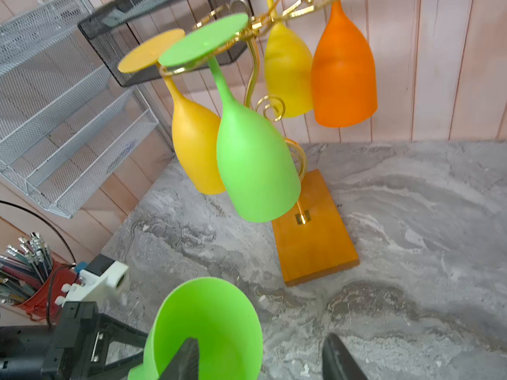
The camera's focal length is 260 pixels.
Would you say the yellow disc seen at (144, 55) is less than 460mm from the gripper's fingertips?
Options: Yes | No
Yes
